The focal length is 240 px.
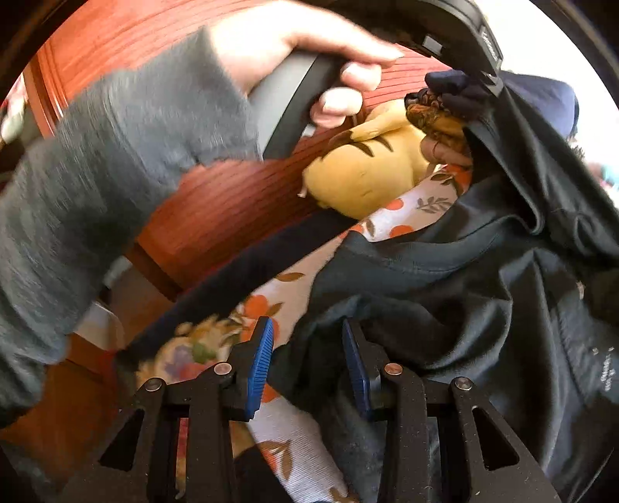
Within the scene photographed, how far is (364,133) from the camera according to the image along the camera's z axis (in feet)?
1.430

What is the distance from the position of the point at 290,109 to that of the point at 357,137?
39.9cm

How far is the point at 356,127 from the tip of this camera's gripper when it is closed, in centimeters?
45.0

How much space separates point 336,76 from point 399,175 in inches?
17.34

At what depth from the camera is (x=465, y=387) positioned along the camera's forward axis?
0.199 ft

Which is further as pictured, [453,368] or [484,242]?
[484,242]

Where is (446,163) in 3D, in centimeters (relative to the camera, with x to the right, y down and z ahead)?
(16.2, -11.7, 24.0)

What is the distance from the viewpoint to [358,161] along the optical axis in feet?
1.398

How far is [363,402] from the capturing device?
0.067 meters

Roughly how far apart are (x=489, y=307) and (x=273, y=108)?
14.1 centimetres

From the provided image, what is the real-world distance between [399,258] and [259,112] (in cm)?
11.1

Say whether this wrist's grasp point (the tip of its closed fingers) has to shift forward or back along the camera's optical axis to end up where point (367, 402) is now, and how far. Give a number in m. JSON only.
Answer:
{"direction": "back", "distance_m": 0.065}

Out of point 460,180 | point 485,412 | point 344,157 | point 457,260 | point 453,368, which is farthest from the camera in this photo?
point 344,157

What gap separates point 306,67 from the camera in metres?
0.081

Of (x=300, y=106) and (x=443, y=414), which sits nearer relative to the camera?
(x=443, y=414)

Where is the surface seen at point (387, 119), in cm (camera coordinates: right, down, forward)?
(16.5, -30.4, 43.8)

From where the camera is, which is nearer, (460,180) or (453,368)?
(453,368)

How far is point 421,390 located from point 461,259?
10.7 centimetres

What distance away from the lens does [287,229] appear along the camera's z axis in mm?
530

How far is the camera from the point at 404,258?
0.140 meters

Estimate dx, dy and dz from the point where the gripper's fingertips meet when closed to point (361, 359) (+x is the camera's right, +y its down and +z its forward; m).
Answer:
(0.017, -0.002, -0.048)

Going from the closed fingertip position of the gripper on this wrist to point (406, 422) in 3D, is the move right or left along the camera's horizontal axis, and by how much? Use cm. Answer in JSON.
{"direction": "right", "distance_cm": 2.4}

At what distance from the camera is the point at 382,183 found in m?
0.466

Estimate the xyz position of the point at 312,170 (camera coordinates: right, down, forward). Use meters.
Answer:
(0.004, -0.173, 0.443)

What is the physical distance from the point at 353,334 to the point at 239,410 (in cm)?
5.5

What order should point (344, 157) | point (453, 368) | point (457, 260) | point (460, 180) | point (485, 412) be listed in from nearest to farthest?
point (485, 412), point (453, 368), point (457, 260), point (460, 180), point (344, 157)

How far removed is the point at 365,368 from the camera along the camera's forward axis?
0.076 meters
